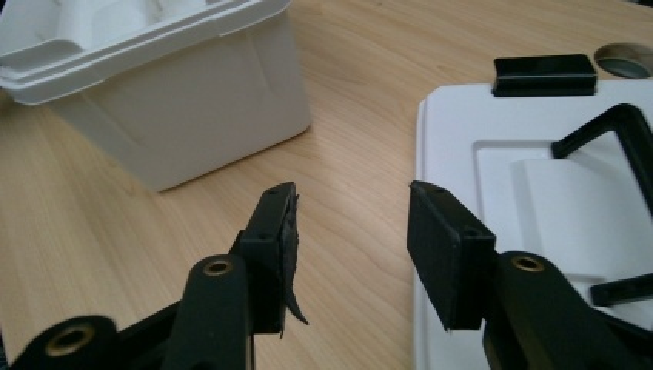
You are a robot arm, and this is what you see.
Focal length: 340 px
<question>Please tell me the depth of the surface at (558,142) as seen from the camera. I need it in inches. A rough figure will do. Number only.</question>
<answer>9</answer>
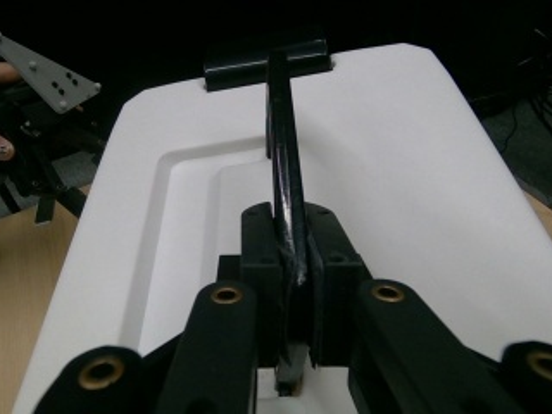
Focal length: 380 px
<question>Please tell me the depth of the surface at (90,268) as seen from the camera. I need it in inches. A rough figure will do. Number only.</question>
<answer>7</answer>
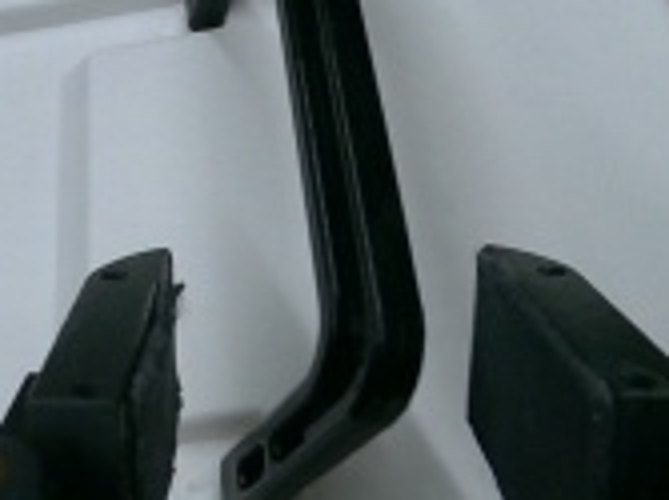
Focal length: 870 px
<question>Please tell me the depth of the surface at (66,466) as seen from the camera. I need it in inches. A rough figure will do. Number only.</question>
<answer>3</answer>
